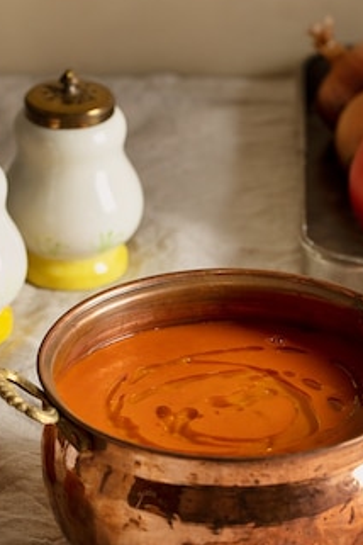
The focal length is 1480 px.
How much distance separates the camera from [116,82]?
1.40 metres

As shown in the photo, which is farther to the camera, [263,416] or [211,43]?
[211,43]

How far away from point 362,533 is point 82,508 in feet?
0.44

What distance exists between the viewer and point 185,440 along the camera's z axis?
2.32 feet

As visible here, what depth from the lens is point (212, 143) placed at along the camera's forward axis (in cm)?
128

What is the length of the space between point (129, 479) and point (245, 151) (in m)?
0.61

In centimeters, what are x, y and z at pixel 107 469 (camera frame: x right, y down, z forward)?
(-3, 9, 70)

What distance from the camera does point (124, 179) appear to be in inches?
41.8

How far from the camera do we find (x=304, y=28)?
1415mm

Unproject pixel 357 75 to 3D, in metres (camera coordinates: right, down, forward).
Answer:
(0.15, -0.16, 1.23)

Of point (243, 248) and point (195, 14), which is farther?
point (195, 14)

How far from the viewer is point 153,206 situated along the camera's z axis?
117cm

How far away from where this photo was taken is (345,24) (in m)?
1.41

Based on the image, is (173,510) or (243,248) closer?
(173,510)

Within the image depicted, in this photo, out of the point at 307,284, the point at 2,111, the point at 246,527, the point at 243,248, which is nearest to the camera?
the point at 246,527

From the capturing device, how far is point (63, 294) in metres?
1.06

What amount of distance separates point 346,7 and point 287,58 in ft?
0.25

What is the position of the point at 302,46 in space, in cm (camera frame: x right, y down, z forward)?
(12, -22, 142)

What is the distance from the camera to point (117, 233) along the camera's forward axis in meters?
1.06

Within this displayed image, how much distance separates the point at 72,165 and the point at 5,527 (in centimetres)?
31

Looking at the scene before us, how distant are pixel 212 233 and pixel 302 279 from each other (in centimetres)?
33

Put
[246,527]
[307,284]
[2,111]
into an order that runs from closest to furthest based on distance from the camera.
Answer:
[246,527]
[307,284]
[2,111]

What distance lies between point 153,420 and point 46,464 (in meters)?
0.07
